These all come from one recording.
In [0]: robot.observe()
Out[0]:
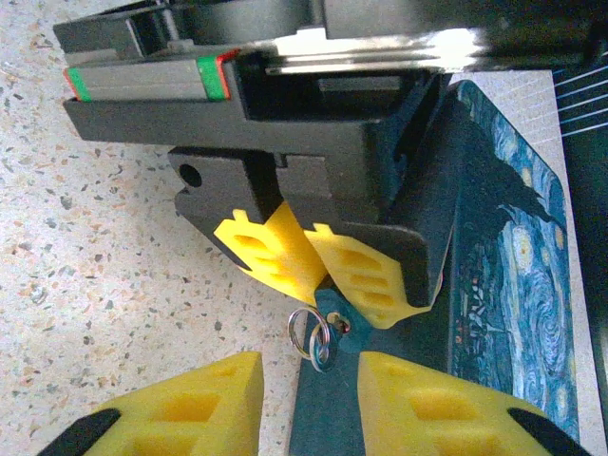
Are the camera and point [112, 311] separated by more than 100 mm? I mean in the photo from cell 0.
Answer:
Yes.
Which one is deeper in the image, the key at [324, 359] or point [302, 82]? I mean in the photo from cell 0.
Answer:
The key at [324, 359].
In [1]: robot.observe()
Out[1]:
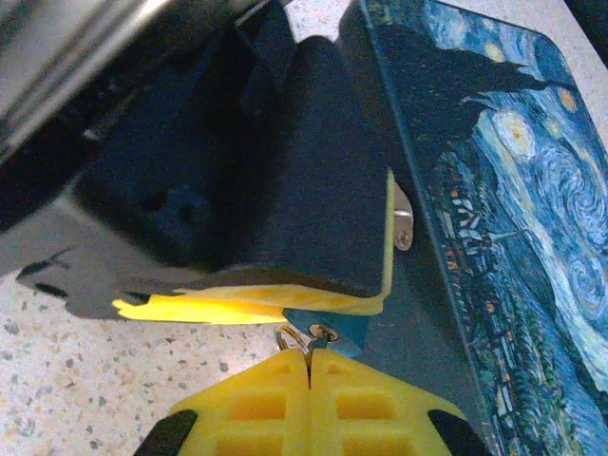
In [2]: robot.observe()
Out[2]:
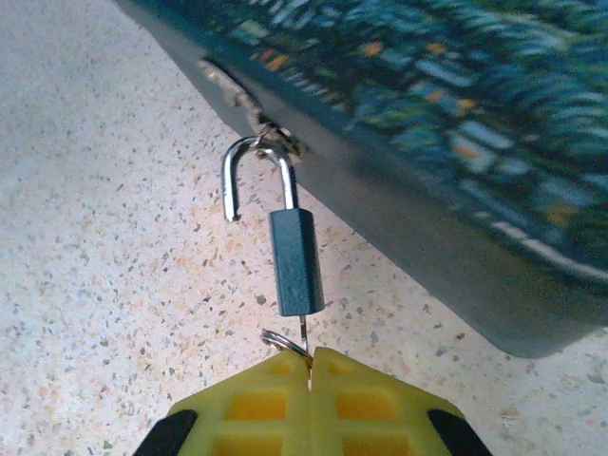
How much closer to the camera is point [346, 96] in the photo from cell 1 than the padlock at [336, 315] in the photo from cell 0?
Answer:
33 mm.
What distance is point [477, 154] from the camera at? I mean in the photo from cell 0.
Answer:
151 mm.
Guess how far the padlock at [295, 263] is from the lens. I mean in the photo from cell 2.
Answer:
85 mm.
